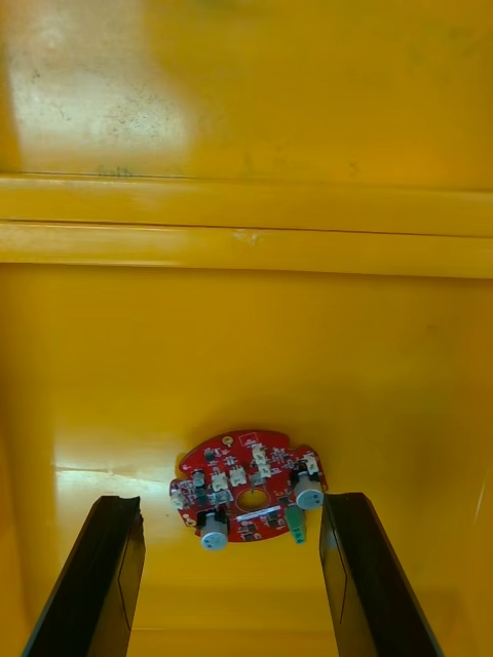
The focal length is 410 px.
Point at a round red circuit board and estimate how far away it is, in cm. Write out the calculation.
Pixel: (249, 486)
Endpoints: (169, 495), (326, 482)
Apparent span = sqrt((326 - 169)**2 + (495 - 482)**2) = 158 px
Physical span ~ 9.4 cm
Distance from the camera = focal length * physical span / apparent span = 410 * 9.4 / 158 = 24.4 cm
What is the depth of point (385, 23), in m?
0.18
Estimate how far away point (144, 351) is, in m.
0.23
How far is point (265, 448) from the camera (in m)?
0.23
